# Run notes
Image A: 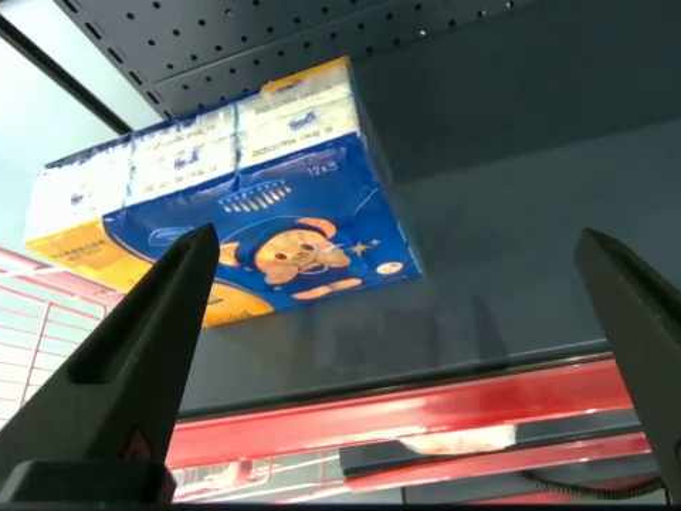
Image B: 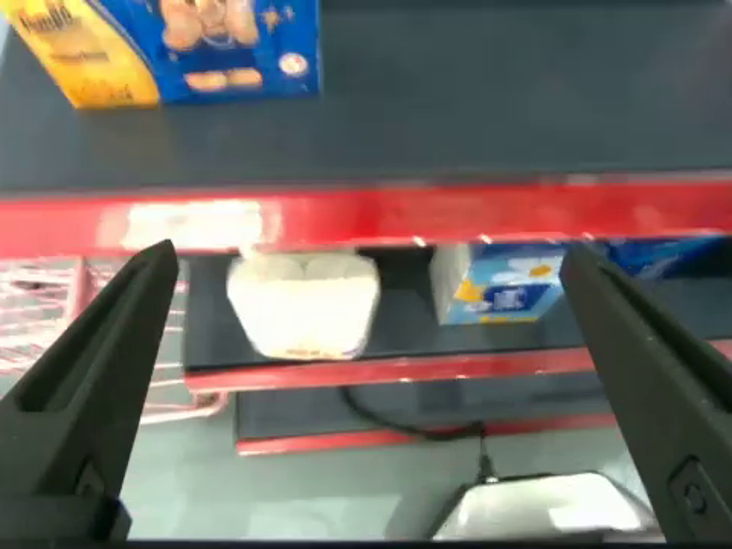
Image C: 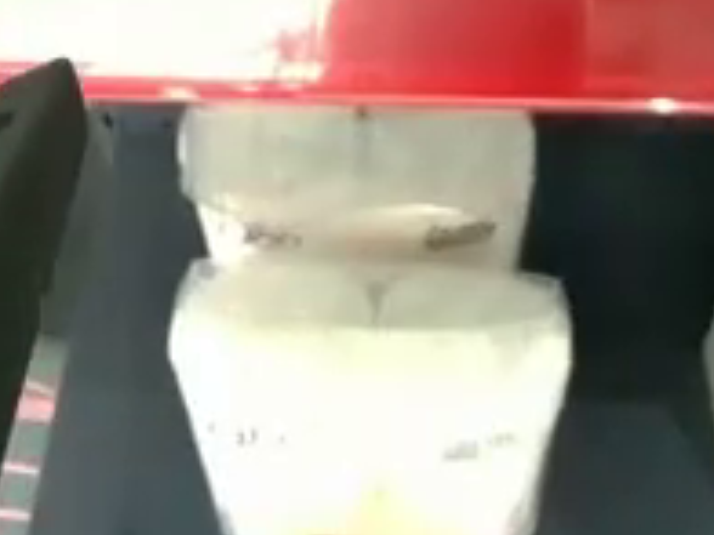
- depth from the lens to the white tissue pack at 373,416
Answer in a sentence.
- I'd say 54.6 cm.
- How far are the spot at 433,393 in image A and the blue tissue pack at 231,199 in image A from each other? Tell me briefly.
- Somewhere around 16.2 cm.
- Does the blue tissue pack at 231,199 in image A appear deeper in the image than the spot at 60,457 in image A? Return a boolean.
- True
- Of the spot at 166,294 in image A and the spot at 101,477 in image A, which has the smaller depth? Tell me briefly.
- Should be the spot at 101,477 in image A.
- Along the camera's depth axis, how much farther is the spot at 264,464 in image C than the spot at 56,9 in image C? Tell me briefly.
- Approximately 30.4 cm.
